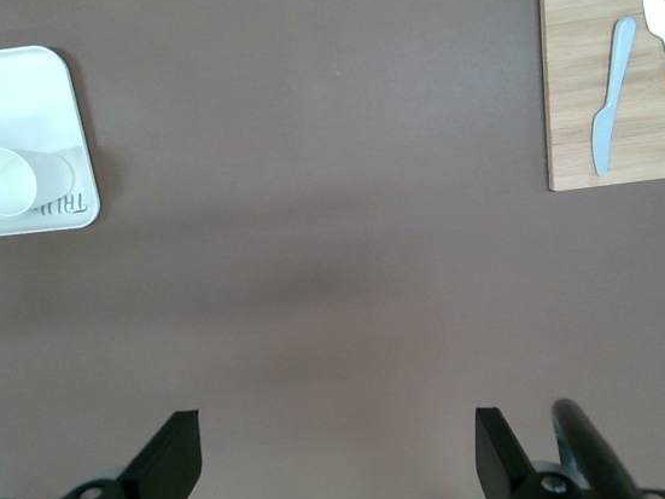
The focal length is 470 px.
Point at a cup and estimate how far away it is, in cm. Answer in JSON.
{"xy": [21, 180], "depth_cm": 51.8}
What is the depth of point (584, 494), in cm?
9.9
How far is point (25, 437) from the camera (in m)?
0.684
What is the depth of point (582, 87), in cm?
53.5
